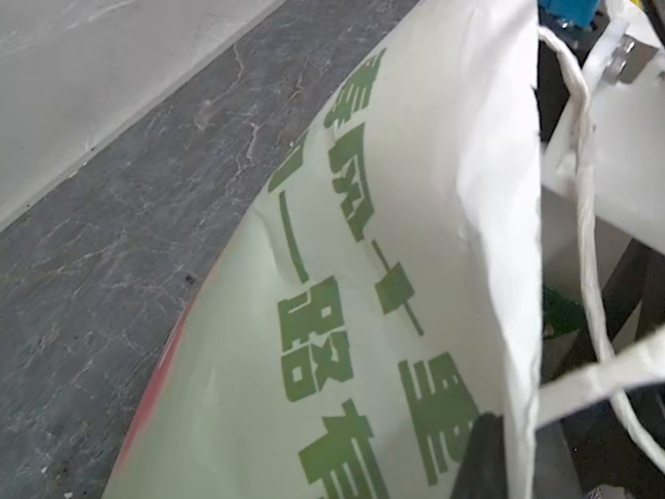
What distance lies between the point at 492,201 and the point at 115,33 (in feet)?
1.840

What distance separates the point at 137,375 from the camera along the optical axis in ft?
1.465

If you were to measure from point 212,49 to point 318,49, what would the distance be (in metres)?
0.108

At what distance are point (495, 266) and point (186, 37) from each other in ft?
1.929

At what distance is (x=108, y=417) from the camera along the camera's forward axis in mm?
437

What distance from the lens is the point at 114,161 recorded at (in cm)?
57.4

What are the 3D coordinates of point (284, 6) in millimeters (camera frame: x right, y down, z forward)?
(-47, -226, 632)

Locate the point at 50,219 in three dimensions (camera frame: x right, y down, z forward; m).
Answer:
(-0.198, -0.029, 0.555)

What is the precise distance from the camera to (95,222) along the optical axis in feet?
1.762

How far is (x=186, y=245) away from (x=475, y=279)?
41.5 cm

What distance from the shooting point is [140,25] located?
59.6 centimetres

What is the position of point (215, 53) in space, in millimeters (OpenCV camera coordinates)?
(-105, -172, 618)

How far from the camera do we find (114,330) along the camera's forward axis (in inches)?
18.64

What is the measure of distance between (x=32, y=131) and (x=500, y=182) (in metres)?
0.558

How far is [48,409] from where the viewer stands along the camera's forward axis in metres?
0.457

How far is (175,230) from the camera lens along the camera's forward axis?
506mm

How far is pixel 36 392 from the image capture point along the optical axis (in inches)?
18.42
